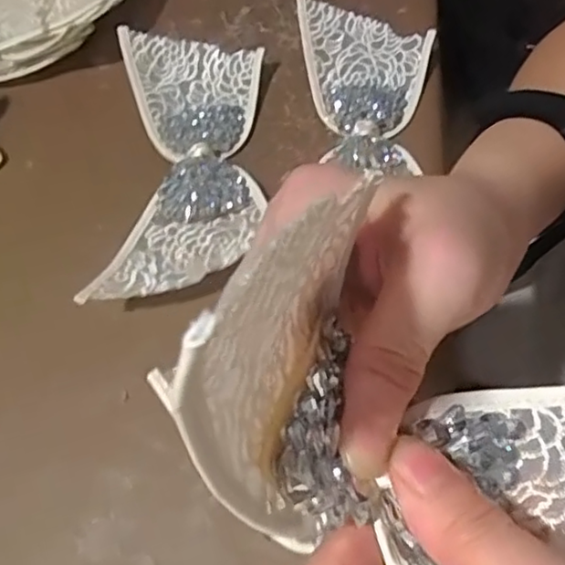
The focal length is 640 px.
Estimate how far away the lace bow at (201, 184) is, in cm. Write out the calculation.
Endpoints: (198, 41), (157, 296)
Real size ≈ 16.2 cm
Apparent size = √((198 − 157)² + (296 − 41)²) = 258 px
Depth = focal length × real size ÷ apparent size = 640 × 16.2 ÷ 258 = 40.2 cm
